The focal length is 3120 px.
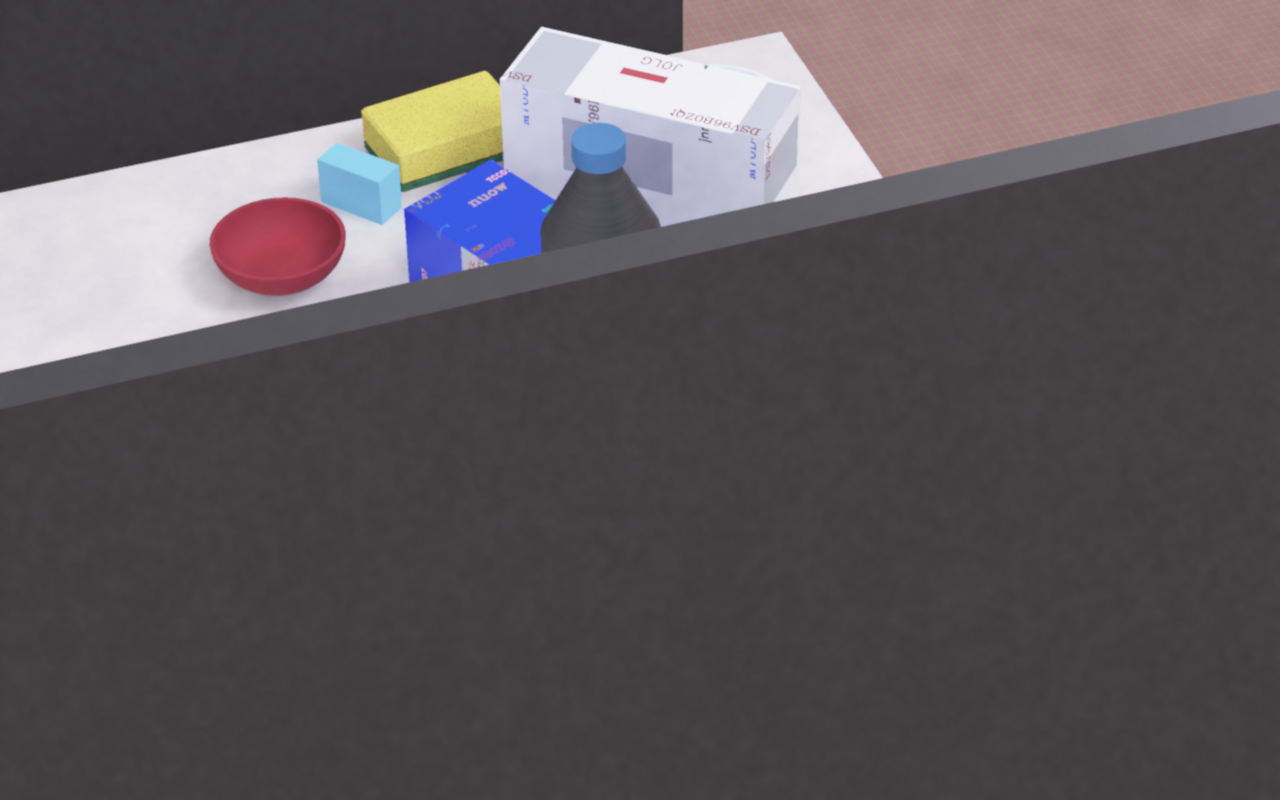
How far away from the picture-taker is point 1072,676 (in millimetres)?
1390

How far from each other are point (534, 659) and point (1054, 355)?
0.799 feet

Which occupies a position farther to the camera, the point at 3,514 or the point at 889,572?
the point at 889,572

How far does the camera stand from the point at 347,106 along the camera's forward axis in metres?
2.35

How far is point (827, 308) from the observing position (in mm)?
1201

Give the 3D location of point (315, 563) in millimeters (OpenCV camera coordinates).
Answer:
(-124, 62, 1193)

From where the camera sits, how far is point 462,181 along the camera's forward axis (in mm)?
1898

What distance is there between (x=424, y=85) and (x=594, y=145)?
685mm

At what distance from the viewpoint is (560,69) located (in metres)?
1.94

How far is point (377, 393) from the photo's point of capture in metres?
1.15

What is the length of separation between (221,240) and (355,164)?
101 mm

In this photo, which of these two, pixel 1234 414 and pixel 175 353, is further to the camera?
pixel 1234 414

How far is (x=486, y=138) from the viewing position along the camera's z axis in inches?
79.60

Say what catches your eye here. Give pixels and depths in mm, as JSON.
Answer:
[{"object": "sponge", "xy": [438, 130], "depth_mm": 2014}, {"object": "bowl", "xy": [278, 245], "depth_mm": 1967}]

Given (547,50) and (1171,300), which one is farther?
(547,50)

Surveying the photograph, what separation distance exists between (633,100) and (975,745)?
636mm

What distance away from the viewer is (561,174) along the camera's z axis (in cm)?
196.2

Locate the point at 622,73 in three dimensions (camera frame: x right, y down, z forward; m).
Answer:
(-0.011, -0.202, 1.936)
